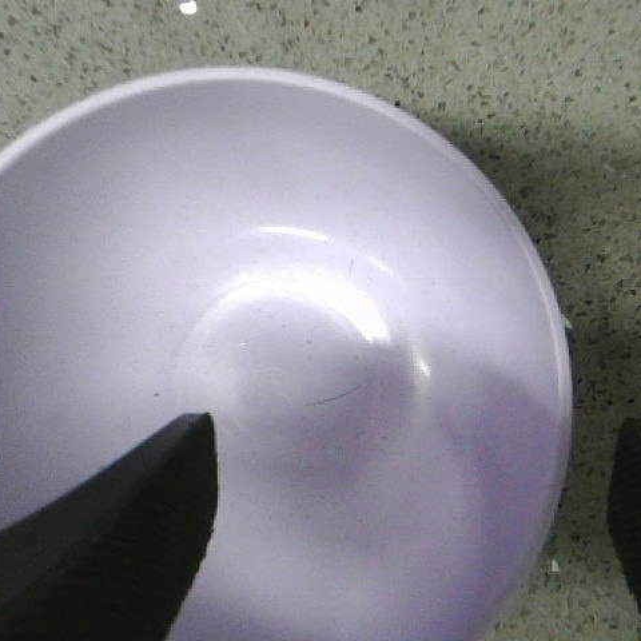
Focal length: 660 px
Query: left or right for the bowl at 253,247
A) right
B) left
Result: B
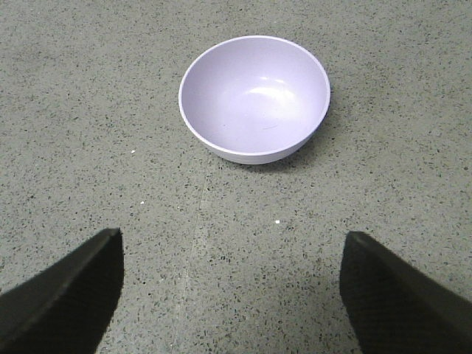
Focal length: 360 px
Query: left or right for the bowl at 254,94
A) left
B) right
Result: B
